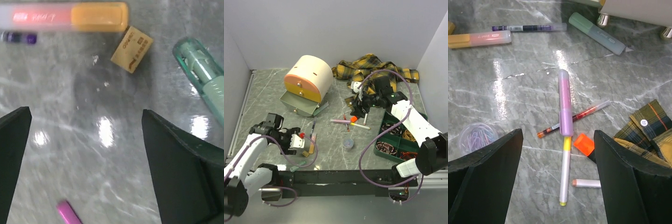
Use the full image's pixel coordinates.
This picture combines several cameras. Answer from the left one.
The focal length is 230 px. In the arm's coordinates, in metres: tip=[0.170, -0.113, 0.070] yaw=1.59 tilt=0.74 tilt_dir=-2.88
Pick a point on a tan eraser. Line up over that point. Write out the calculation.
Tan eraser: pixel (132, 47)
Spot straight below the gripper: (105, 94)
Offset right in the picture ~ 0.024 m
Offset up in the picture ~ 0.042 m
Picture right, in the arm's axes = (cos(yaw), sin(yaw)) = (cos(1.59), sin(1.59)) = (-0.019, 1.000)
Picture up, in the arm's axes = (-sin(yaw), cos(yaw)) = (-1.000, -0.019)
Move = offset right * picture right + offset up * picture up = 0.024 * (-0.019, 1.000) + 0.042 * (-1.000, -0.019) = (-0.042, 0.023) m
New position = tip + move = (0.170, -0.113) + (-0.042, 0.023) = (0.128, -0.090) m
Length of the move = sqrt((-0.042)**2 + 0.023**2) = 0.048 m
Already lined up (within 0.02 m)? 0.048 >= 0.02, so no
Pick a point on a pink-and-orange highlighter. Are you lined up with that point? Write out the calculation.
Pink-and-orange highlighter: pixel (61, 17)
Spot straight below the gripper: (105, 94)
Offset right in the picture ~ -0.036 m
Offset up in the picture ~ 0.067 m
Picture right, in the arm's axes = (cos(yaw), sin(yaw)) = (cos(1.59), sin(1.59)) = (-0.019, 1.000)
Picture up, in the arm's axes = (-sin(yaw), cos(yaw)) = (-1.000, -0.019)
Move = offset right * picture right + offset up * picture up = -0.036 * (-0.019, 1.000) + 0.067 * (-1.000, -0.019) = (-0.066, -0.037) m
New position = tip + move = (0.170, -0.113) + (-0.066, -0.037) = (0.104, -0.150) m
Length of the move = sqrt((-0.066)**2 + (-0.037)**2) = 0.076 m
Lined up (within 0.02 m)? 0.076 >= 0.02, so no
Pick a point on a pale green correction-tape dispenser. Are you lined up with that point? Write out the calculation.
Pale green correction-tape dispenser: pixel (212, 85)
Spot straight below the gripper: (105, 94)
Offset right in the picture ~ 0.086 m
Offset up in the picture ~ 0.013 m
Picture right, in the arm's axes = (cos(yaw), sin(yaw)) = (cos(1.59), sin(1.59)) = (-0.019, 1.000)
Picture up, in the arm's axes = (-sin(yaw), cos(yaw)) = (-1.000, -0.019)
Move = offset right * picture right + offset up * picture up = 0.086 * (-0.019, 1.000) + 0.013 * (-1.000, -0.019) = (-0.015, 0.086) m
New position = tip + move = (0.170, -0.113) + (-0.015, 0.086) = (0.155, -0.027) m
Length of the move = sqrt((-0.015)**2 + 0.086**2) = 0.087 m
Lined up (within 0.02 m)? 0.087 >= 0.02, so no
